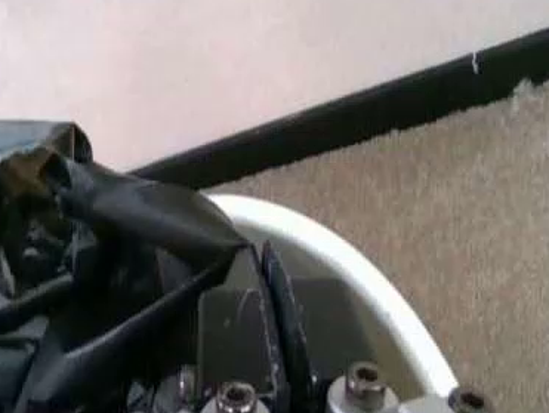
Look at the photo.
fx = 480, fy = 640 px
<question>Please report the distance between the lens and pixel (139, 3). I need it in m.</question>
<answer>0.49 metres, roughly.</answer>
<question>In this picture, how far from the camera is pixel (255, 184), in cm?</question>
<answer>The depth is 62 centimetres.</answer>
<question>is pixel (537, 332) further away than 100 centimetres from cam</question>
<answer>nope</answer>
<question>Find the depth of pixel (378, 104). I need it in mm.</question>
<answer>That's 570 millimetres.</answer>
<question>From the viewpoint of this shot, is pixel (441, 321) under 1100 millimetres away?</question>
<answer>yep</answer>
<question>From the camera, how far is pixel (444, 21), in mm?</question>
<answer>It's about 517 millimetres away.</answer>
